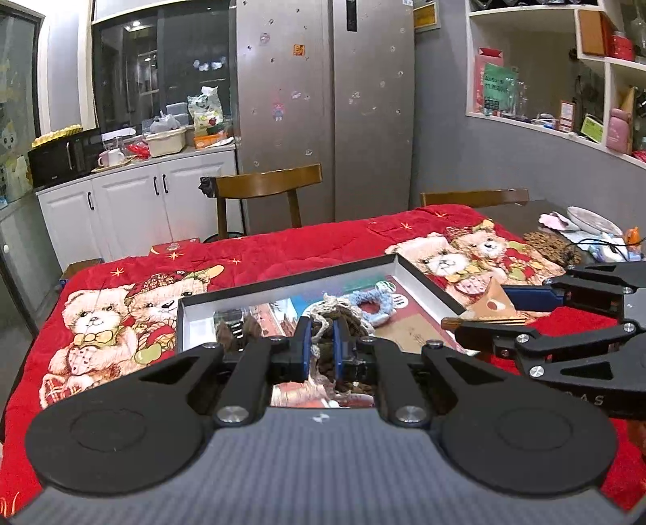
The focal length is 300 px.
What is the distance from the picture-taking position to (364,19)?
113.7 cm

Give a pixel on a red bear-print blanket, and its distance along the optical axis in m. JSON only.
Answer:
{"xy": [263, 254], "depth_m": 0.531}

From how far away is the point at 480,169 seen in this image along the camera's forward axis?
1223 mm

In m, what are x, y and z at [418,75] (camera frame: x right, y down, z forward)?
(0.532, -0.994, 1.409)

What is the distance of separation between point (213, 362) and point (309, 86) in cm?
139.8

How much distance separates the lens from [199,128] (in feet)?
5.360

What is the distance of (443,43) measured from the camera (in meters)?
1.179

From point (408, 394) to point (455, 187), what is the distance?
5.037ft

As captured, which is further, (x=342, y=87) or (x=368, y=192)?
(x=368, y=192)

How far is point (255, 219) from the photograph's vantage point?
1454mm

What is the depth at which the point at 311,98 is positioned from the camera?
1264mm

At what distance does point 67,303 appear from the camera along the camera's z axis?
14.64 inches

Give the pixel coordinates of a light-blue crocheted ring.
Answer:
(374, 298)

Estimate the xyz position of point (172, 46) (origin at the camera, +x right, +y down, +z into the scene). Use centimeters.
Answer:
(-103.4, -142.2, 150.9)

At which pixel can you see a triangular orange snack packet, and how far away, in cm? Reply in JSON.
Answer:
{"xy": [494, 301], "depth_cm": 16.9}

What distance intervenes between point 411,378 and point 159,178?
176.8 cm

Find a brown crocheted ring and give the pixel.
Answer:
(324, 322)

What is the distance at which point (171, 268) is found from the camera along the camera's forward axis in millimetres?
491

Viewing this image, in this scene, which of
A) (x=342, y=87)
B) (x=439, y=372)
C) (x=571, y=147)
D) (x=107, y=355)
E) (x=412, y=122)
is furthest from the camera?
(x=412, y=122)

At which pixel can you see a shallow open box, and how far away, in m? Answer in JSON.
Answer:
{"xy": [428, 283], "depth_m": 0.391}

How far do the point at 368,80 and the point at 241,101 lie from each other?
620 mm
